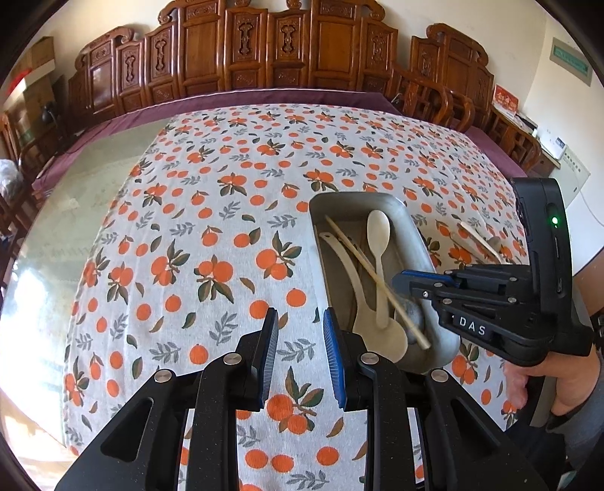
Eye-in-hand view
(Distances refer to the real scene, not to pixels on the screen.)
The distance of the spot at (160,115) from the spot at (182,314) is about 105.8 centimetres.
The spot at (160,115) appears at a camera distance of 78.6 centimetres.
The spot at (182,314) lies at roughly 22.5 centimetres from the camera.
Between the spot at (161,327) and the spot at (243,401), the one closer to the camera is the spot at (243,401).
